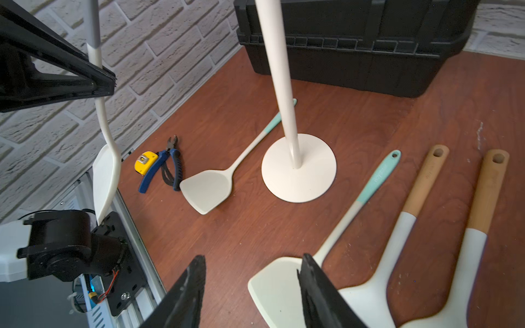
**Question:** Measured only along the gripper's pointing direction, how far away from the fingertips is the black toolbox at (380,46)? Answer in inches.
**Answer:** 11.3in

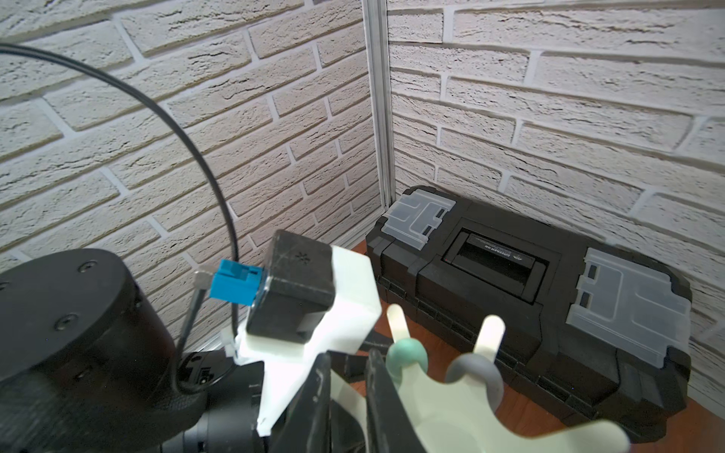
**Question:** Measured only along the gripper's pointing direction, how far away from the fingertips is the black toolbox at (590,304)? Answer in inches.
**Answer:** 6.9in

